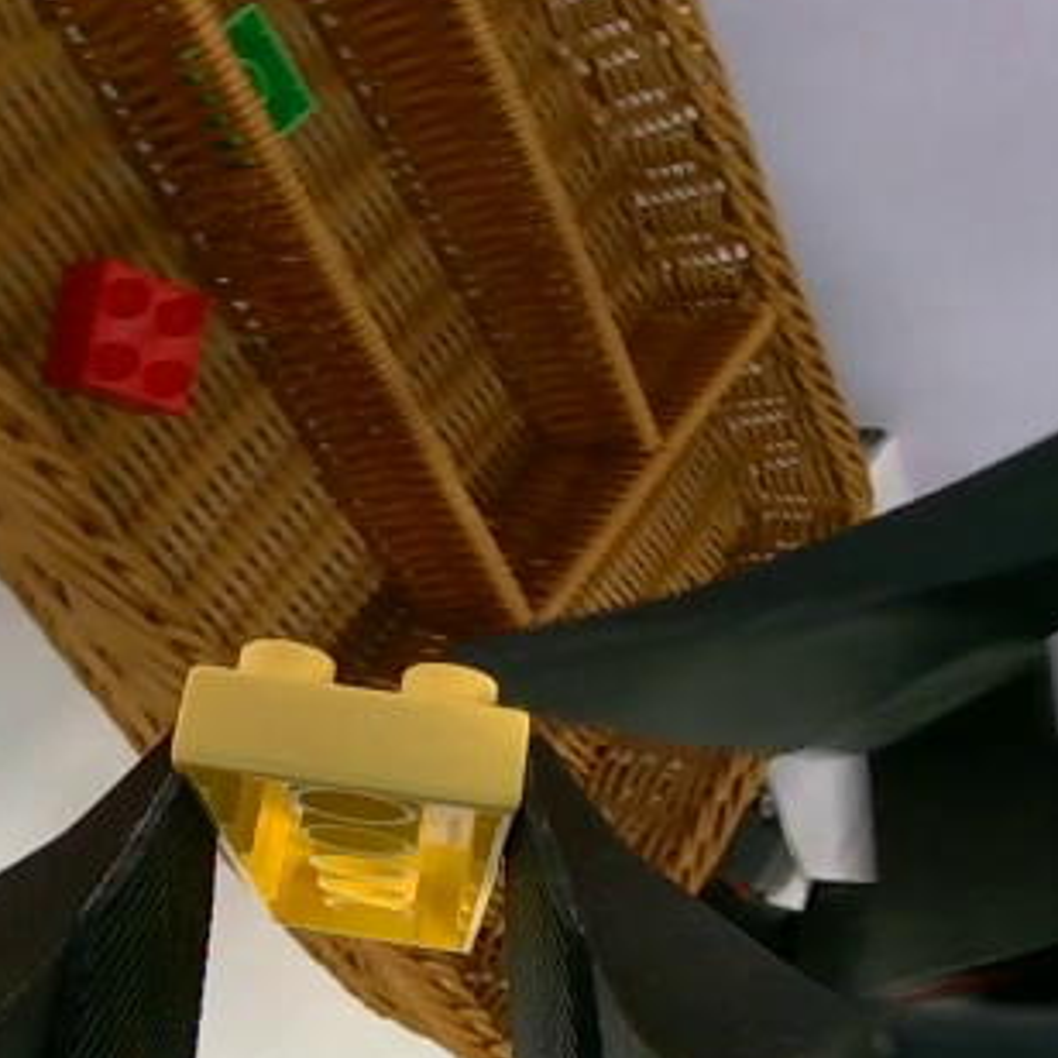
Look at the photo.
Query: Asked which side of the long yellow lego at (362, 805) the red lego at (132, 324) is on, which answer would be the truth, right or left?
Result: Left
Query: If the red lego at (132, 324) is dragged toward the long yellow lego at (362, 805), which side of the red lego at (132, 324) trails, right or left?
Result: Left
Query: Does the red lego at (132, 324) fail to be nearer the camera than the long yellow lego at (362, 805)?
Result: Yes
